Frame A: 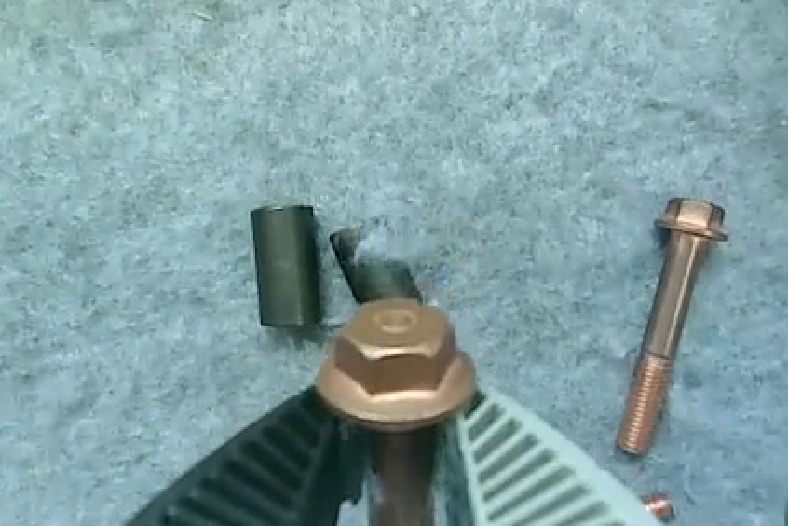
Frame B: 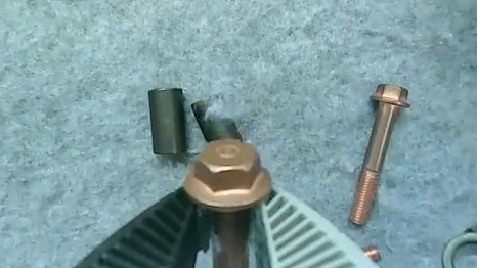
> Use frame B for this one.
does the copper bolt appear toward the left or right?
right
